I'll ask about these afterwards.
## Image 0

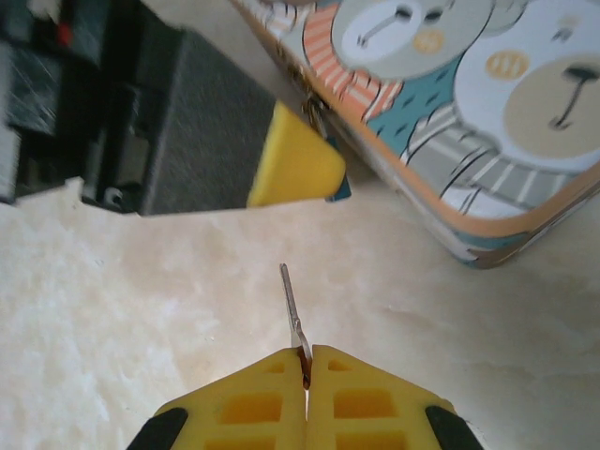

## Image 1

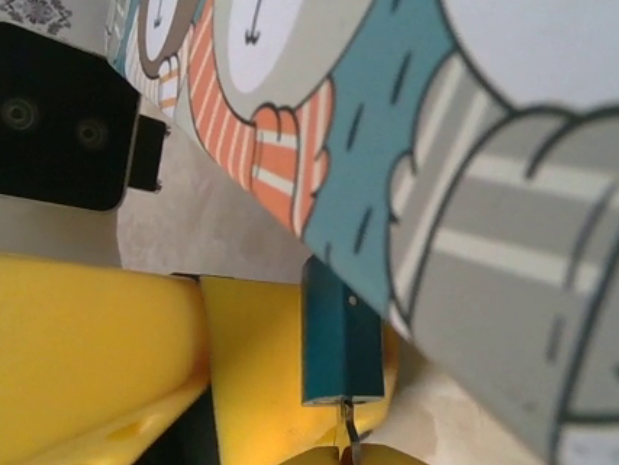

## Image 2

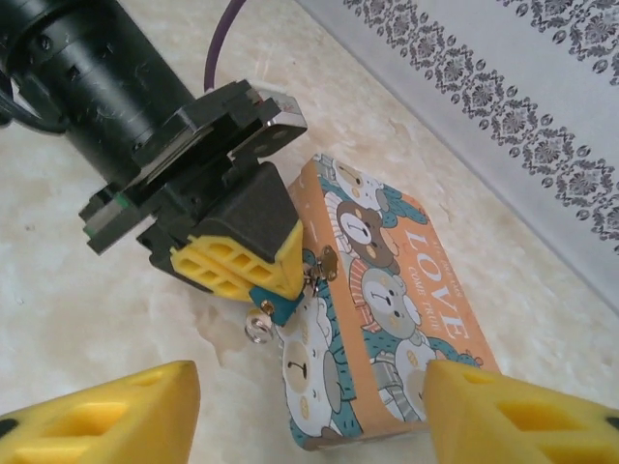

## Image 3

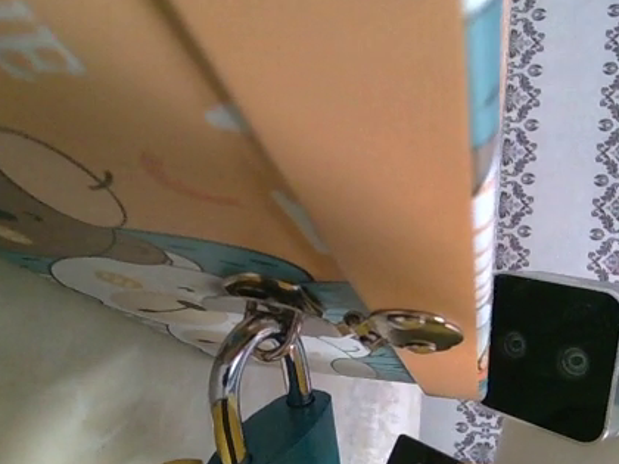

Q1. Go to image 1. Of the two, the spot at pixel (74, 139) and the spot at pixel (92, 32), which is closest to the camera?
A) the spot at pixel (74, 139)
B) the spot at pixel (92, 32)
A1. A

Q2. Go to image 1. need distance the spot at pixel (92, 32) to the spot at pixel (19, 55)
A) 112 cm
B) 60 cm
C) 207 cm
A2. B

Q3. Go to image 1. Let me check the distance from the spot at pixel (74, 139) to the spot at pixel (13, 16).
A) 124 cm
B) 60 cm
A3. B

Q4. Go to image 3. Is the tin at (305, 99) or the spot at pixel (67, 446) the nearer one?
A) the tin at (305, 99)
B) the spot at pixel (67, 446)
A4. A

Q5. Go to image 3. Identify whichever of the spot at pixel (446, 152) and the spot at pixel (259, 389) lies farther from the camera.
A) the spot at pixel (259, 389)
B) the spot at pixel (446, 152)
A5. A

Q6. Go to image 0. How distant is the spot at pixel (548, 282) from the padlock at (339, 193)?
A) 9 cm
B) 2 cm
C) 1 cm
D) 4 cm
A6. A

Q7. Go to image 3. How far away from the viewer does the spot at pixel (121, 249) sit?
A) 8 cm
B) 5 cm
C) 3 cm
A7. A

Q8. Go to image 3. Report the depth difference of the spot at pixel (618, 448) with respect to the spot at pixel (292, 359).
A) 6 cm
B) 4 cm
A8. A

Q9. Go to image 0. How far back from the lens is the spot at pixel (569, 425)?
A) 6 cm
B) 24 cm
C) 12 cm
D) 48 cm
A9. C

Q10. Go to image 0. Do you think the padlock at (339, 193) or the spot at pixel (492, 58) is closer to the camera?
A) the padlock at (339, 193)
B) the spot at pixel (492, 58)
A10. B

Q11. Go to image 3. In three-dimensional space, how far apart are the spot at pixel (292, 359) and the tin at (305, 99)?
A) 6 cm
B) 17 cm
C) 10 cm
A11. A

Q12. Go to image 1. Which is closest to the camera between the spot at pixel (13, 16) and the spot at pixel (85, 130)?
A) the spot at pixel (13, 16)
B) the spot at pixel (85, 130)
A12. B

